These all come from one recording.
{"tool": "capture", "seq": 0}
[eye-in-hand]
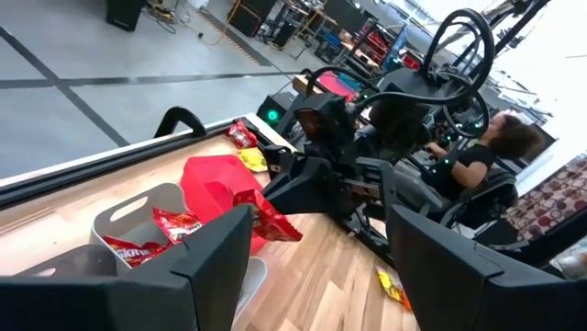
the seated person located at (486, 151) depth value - 1.81 m
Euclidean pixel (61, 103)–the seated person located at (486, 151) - 2.56 m
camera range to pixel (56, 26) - 2.26 m
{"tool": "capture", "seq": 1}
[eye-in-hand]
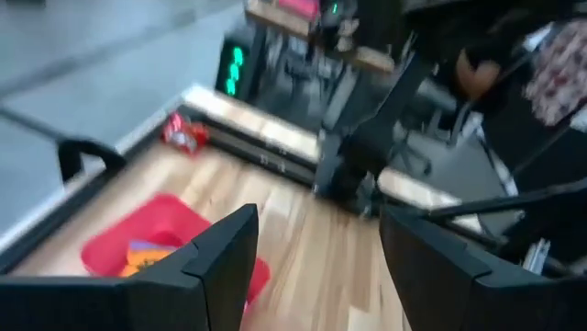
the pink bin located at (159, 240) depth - 0.41 m
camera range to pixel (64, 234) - 0.38 m
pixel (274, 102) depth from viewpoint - 2.32 m
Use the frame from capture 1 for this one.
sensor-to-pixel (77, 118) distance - 1.68 m
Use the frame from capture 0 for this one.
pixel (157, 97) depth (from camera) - 2.34 m
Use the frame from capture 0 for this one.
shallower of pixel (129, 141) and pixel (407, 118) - pixel (407, 118)
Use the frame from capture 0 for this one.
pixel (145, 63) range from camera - 2.64 m
